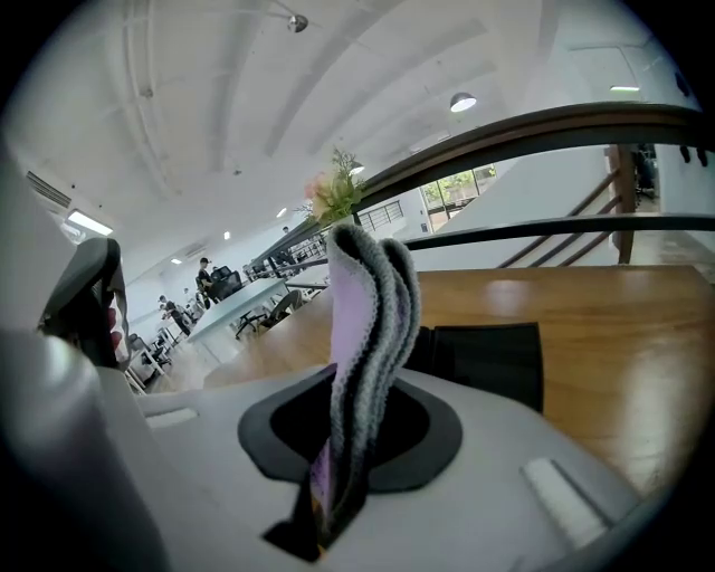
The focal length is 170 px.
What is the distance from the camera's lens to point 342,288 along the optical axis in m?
0.093

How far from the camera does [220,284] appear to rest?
285.4cm

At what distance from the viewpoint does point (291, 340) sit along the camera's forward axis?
406 millimetres

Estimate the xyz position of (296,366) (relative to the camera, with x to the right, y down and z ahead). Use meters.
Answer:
(-0.114, 0.166, 0.304)

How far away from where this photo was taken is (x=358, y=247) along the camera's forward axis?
8.8 centimetres

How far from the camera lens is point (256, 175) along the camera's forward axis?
4178mm

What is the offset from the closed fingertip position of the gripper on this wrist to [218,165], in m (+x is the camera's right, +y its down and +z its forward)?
(-3.583, -3.127, 3.110)

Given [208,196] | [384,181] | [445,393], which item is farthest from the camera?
[208,196]

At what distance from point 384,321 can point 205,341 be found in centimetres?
153.0

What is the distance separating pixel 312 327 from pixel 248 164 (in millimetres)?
5665

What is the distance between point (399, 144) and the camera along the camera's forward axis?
460.9cm

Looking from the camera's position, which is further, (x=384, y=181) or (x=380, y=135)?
(x=380, y=135)

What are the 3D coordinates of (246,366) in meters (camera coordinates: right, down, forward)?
(-0.279, 0.218, 0.368)

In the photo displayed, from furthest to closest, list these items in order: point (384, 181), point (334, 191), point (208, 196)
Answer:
point (208, 196), point (384, 181), point (334, 191)

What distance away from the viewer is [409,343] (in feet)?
0.267

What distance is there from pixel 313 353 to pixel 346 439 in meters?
0.276

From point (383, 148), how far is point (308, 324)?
21.229ft

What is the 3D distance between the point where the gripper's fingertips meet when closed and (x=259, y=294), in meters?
1.375

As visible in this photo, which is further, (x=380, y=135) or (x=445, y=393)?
(x=380, y=135)

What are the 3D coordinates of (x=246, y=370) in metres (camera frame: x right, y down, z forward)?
(-0.269, 0.218, 0.353)

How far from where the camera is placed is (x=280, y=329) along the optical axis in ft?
1.610

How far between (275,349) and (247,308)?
1.020 meters

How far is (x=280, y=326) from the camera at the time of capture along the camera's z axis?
1.647 ft

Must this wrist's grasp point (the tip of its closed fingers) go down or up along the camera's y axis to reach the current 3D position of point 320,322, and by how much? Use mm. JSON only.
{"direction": "down", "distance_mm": 51}

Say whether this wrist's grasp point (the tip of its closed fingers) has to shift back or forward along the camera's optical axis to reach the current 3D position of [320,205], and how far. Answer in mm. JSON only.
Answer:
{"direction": "forward", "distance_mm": 237}

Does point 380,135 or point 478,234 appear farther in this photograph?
point 380,135

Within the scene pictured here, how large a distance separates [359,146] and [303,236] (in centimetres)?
563.5
